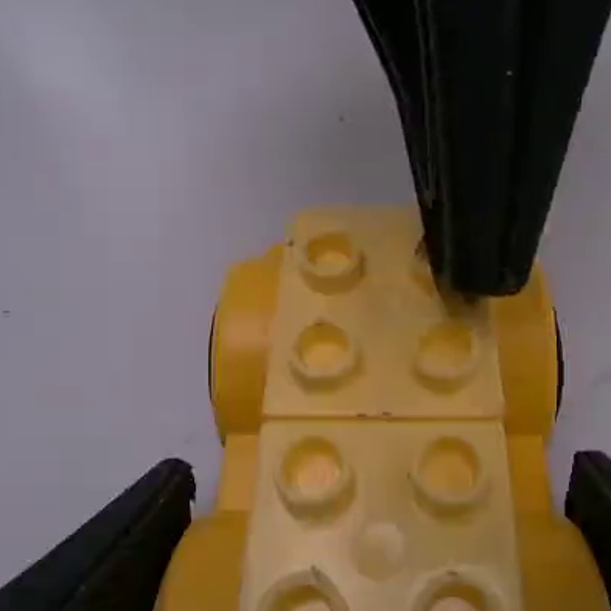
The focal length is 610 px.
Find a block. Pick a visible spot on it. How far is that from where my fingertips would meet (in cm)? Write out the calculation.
Where the fingertips would meet: at (388, 492), depth ≈ 9.5 cm
Block: at (380, 529), depth ≈ 6.9 cm
Forward = object depth - fingertip depth = 6.9 - 9.5 = -2.6 cm
Right of the fingertips ≈ -0.1 cm
Down from the fingertips ≈ -0.5 cm
Distance = √(forward² + right² + down²) = √((-2.6)² + (-0.1)² + (-0.5)²) = 2.6 cm
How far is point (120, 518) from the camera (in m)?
0.072
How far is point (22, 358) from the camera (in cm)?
13.3
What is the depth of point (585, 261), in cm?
14.7
